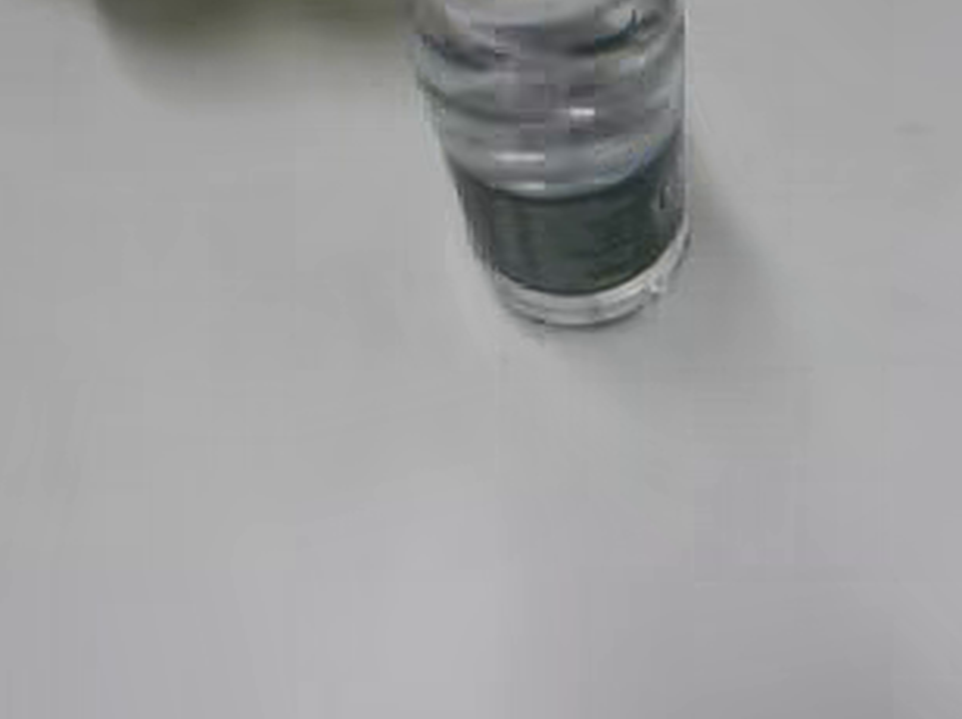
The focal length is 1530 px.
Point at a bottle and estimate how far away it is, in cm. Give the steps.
Position in the image: (546, 4)
Opposite edges: (416, 57), (683, 53)
Size in pixels = sqrt((683 - 416)^2 + (57 - 53)^2) = 267 px
Real size: about 5.4 cm
Distance from the camera = focal length * real size / size in pixels = 1530 * 5.4 / 267 = 30.9 cm
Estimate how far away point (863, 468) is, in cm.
40.0
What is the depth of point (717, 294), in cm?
41.5
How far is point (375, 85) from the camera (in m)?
0.435
